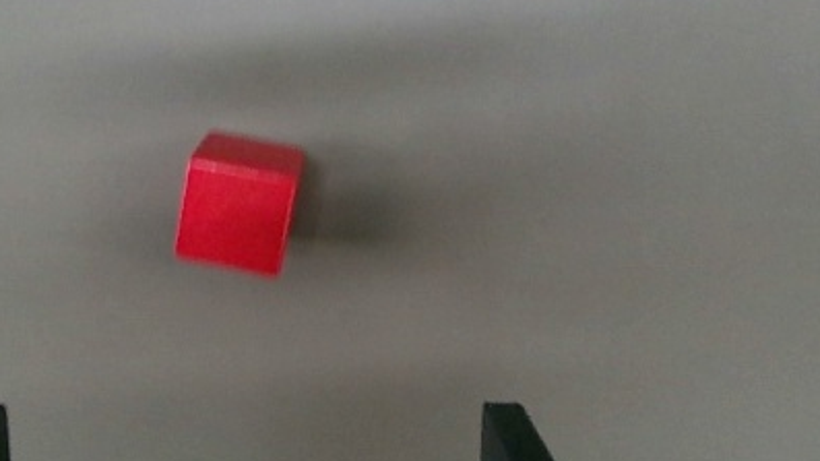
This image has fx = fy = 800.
pointing at the red block located at [238, 197]: required horizontal and vertical move
I need it in cm. Answer: 1.6cm left, 1.1cm up
how much further forward from the gripper tips to the red block located at [238, 197]
I need it in cm. Answer: 18.9cm
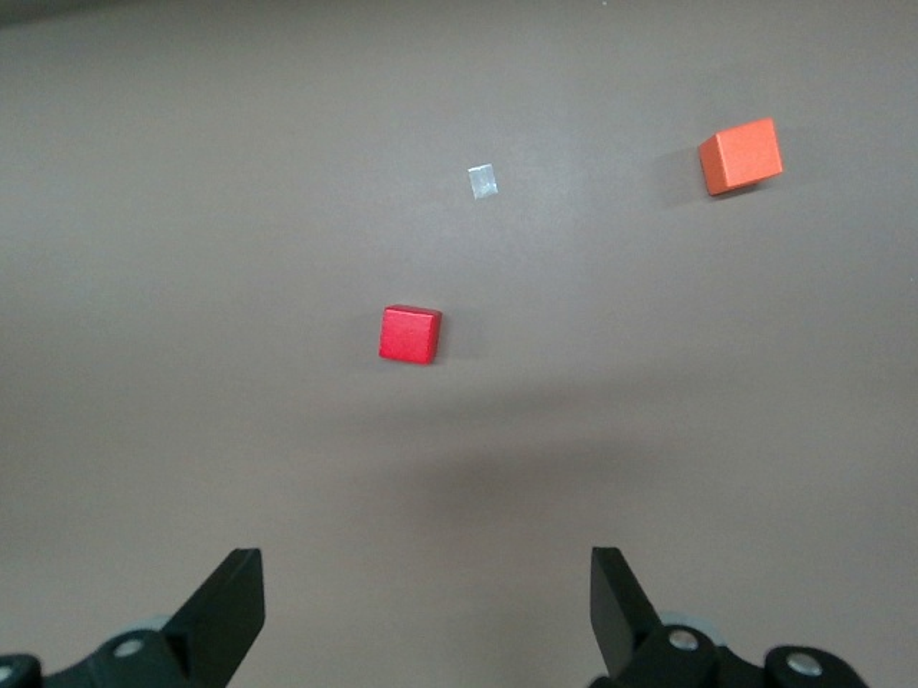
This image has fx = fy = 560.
pointing at the red block located at [409, 336]: required horizontal and vertical move
I need it in cm. Answer: 4.2cm left, 4.3cm up
how much further forward from the gripper tips to the red block located at [409, 336]
I need it in cm. Answer: 37.3cm
